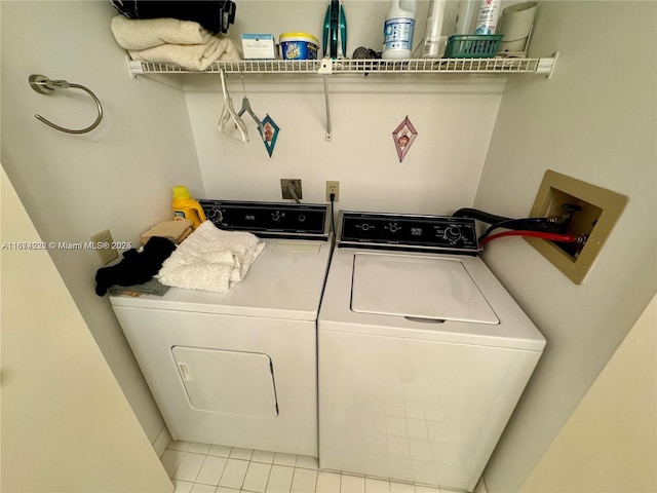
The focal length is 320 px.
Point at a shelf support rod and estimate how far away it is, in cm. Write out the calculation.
Location: (325, 73)
Edge pixels: (325, 58), (329, 141)
Apparent size = sqrt((329 - 325)^2 + (141 - 58)^2) = 83 px
Physical size ≈ 30.7 cm
Distance = focal length * physical size / apparent size = 320 * 30.7 / 83 = 118.4 cm
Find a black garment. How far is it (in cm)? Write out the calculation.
Location: (136, 265)
Edge pixels: (95, 288), (175, 243)
Apparent size = sqrt((175 - 95)^2 + (288 - 243)^2) = 92 px
Physical size ≈ 32.8 cm
Distance = focal length * physical size / apparent size = 320 * 32.8 / 92 = 114.1 cm
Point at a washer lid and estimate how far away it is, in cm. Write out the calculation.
Location: (418, 289)
Edge pixels: (353, 277), (490, 305)
Apparent size = sqrt((490 - 353)^2 + (305 - 277)^2) = 140 px
Physical size ≈ 52.2 cm
Distance = focal length * physical size / apparent size = 320 * 52.2 / 140 = 119.3 cm
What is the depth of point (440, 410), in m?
1.149
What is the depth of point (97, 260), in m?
1.148
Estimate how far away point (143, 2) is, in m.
1.097
